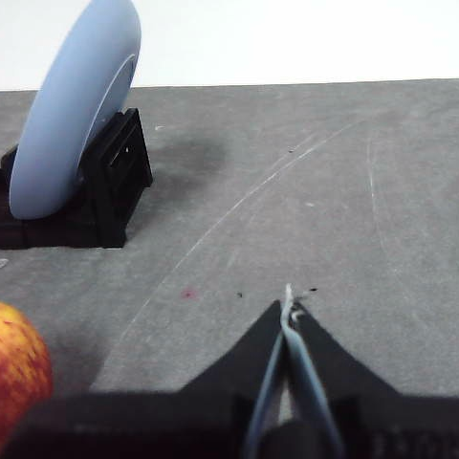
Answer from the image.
Query: how far should the hand go to the side and up or down to be in front of the apple at x=13, y=377
Result: 12.3 centimeters to the left; 6.1 centimeters down
Query: how far is the apple at x=13, y=377 in front of gripper along the direction its pointing
Result: 4.2 centimeters
